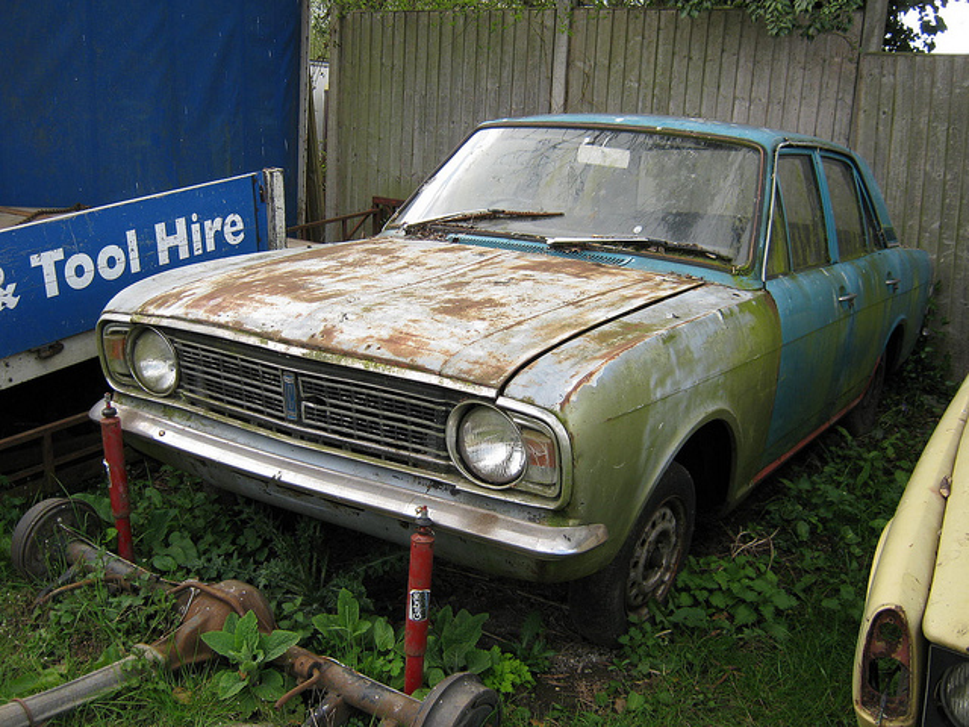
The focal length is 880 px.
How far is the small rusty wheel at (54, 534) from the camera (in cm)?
306.4
